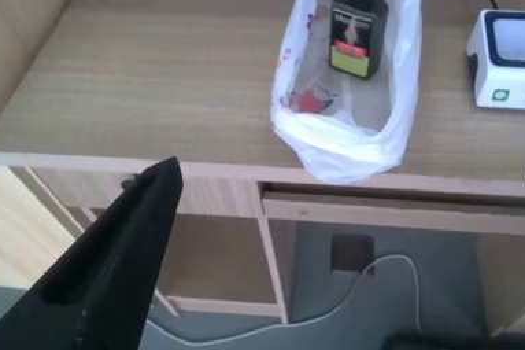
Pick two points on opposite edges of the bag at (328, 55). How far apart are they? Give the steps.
Physical span ≈ 15.0 cm
Endpoints: (280, 52), (418, 62)
Span in pixels = sqrt((418 - 280)^2 + (62 - 52)^2) = 138 px
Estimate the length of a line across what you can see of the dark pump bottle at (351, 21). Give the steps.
Physical span ≈ 6.2 cm
Endpoints: (330, 19), (383, 24)
Span in pixels = sqrt((383 - 330)^2 + (24 - 19)^2) = 53 px
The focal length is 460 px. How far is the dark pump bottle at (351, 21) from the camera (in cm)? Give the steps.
Depth = focal length * physical span / span in pixels = 460 * 6.2 / 53 = 53.8 cm
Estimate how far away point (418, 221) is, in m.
0.619
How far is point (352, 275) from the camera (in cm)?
119.6
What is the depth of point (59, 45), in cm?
62.8
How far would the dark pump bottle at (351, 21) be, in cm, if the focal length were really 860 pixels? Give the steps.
Depth = focal length * physical span / span in pixels = 860 * 6.2 / 53 = 100.6 cm
